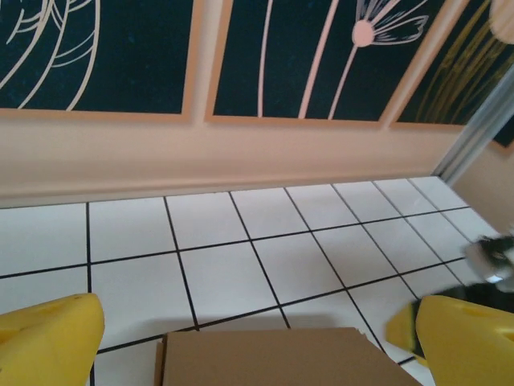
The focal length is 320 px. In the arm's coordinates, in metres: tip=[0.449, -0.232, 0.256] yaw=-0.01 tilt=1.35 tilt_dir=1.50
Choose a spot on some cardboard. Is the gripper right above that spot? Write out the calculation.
Cardboard: pixel (324, 357)
Spot straight below the gripper: below the image
Offset right in the image ≈ 0.104 m
Offset up in the image ≈ 0.069 m
Image right, in the arm's axes = (cos(yaw), sin(yaw)) = (cos(-0.01), sin(-0.01)) = (1.000, -0.010)
Image up, in the arm's axes = (-sin(yaw), cos(yaw)) = (0.010, 1.000)
Move = offset right × image right + offset up × image up = 0.104 × (1.000, -0.010) + 0.069 × (0.010, 1.000) = (0.105, 0.068) m
Target = tip + move = (0.449, -0.232) + (0.105, 0.068) = (0.554, -0.164) m
Length of the move = √(0.105² + 0.068²) = 0.125 m
Lined up (within 0.02 m)? 0.125 ≥ 0.02, so no
